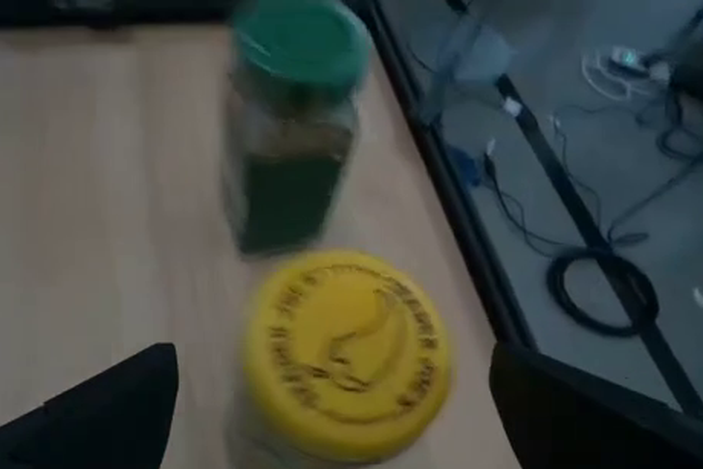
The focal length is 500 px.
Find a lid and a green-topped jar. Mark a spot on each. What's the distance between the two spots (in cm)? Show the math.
Lid: at (349, 371), depth ≈ 10.9 cm
Green-topped jar: at (298, 37), depth ≈ 16.1 cm
Difference across the image ≈ 9.9 cm
Depth difference = 16.1 − 10.9 = 5.2 cm
Total distance = √(difference across the image² + depth difference²) = √(9.9² + 5.2²) = 11.2 cm
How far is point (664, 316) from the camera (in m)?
1.362
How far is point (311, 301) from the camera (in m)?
0.116
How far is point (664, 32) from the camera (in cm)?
200.8
